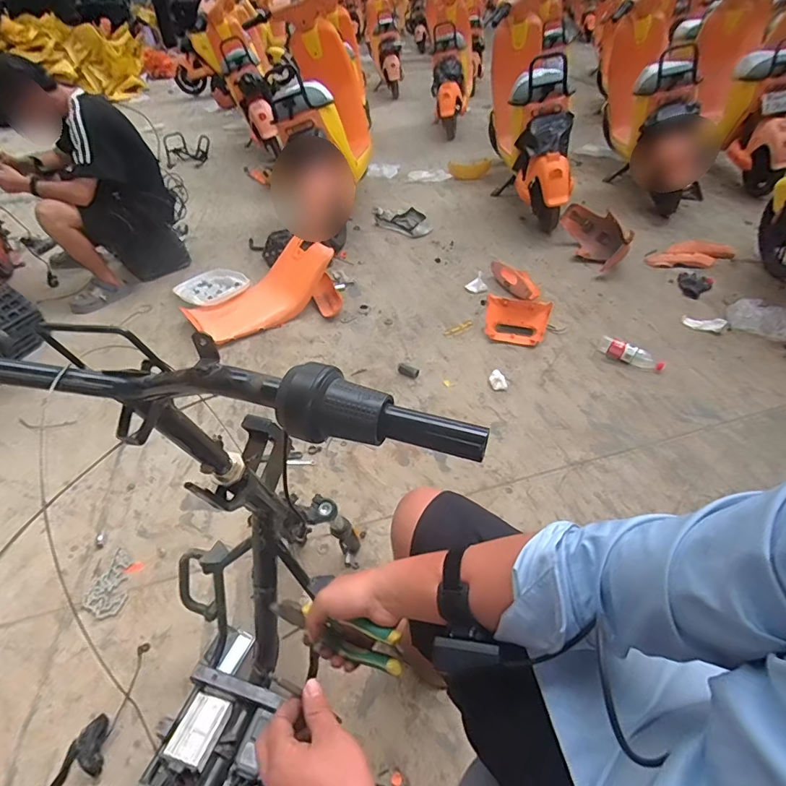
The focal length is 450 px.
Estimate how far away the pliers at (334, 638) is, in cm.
55.2
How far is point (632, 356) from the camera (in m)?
1.59
